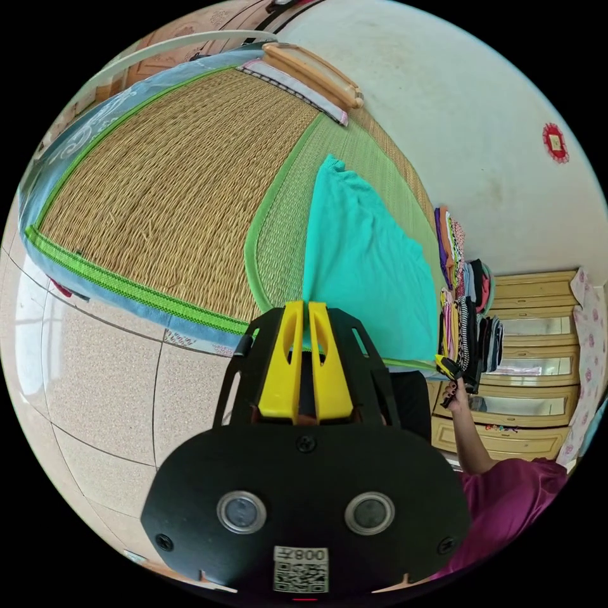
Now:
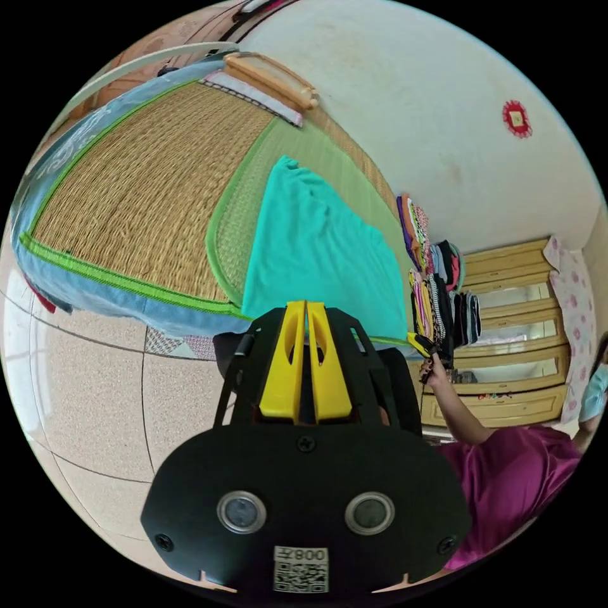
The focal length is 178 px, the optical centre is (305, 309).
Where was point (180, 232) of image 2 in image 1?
[215, 238]
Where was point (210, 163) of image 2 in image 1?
[251, 157]
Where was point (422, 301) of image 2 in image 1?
[451, 323]
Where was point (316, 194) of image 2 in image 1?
[363, 202]
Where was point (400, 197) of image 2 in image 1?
[438, 209]
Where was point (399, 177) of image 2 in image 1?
[440, 188]
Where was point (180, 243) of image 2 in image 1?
[215, 252]
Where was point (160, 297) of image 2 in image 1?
[189, 316]
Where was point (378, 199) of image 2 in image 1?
[418, 210]
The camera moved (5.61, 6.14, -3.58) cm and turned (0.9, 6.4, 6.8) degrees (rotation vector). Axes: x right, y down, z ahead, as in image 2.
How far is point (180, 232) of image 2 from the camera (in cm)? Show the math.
Match in image 1: (215, 238)
Lens distortion: too large to triangulate
Depth by eye ≈ 30.7 cm
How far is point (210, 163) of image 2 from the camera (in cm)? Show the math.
Match in image 1: (251, 157)
Lens distortion: too large to triangulate
Depth by eye ≈ 35.4 cm
